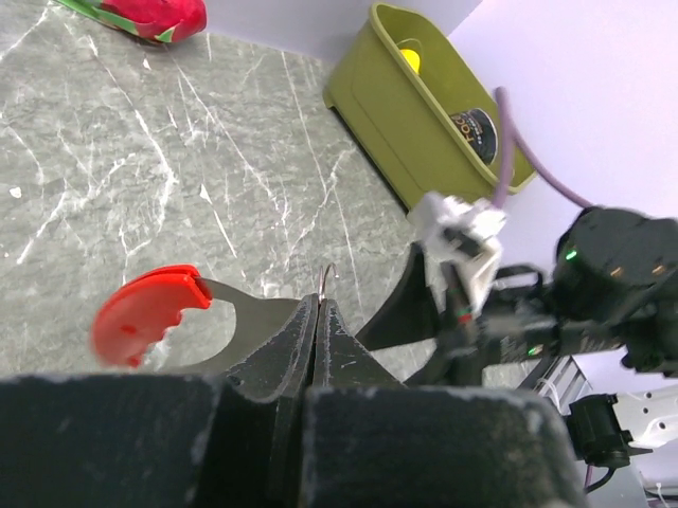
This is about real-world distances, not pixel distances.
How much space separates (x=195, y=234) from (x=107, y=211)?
0.087m

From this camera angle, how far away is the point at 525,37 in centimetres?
81.1

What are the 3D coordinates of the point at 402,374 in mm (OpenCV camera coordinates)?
(84, 153, 538)

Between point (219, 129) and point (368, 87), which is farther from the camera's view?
point (368, 87)

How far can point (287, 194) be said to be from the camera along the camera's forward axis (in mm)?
567

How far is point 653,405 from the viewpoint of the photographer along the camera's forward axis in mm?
514

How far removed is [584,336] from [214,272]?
1.115ft

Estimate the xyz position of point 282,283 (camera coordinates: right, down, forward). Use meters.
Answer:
(-0.065, 0.031, 0.488)

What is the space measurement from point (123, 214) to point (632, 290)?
41.9 cm

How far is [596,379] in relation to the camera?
847 millimetres

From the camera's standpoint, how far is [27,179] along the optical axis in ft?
1.198

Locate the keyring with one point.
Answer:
[148, 319]

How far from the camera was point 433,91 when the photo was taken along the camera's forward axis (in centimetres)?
85.8

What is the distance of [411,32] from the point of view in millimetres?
802

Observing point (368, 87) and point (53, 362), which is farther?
point (368, 87)

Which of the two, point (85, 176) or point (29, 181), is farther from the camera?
point (85, 176)

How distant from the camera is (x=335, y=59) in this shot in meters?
0.835

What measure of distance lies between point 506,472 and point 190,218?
46.0 cm
